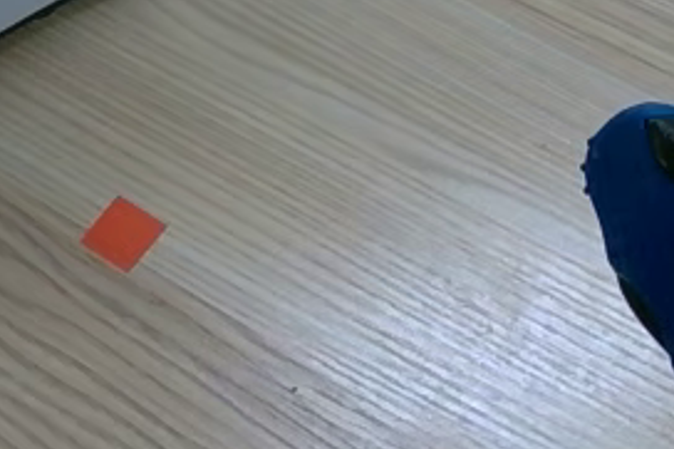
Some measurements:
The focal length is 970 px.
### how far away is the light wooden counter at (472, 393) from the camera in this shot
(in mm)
289 millimeters.

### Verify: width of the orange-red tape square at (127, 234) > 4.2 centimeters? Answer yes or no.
No.

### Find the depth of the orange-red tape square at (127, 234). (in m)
That's 0.303 meters.

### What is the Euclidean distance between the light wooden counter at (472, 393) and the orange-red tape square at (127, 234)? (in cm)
Looks like 11.5 centimeters.

